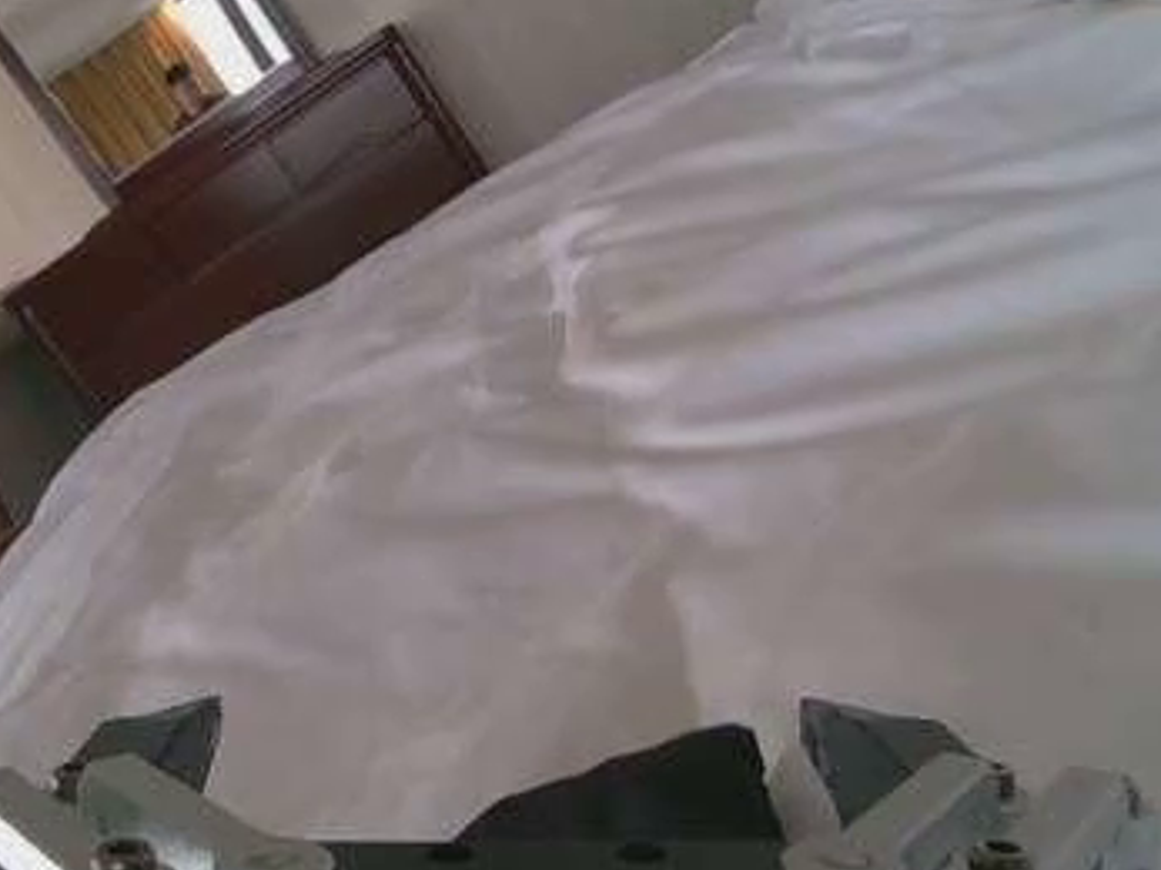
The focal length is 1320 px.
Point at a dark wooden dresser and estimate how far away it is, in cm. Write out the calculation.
Position in the image: (342, 152)
Endpoints: (42, 343), (434, 93)
Span in pixels = sqrt((434 - 42)**2 + (343 - 93)**2) = 465 px
Real span ~ 114.6 cm
Distance = focal length * real span / span in pixels = 1320 * 114.6 / 465 = 325.3 cm
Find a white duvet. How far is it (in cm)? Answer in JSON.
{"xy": [1035, 369], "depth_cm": 41.3}
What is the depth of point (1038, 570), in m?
0.324
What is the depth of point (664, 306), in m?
0.686
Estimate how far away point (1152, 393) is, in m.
0.356
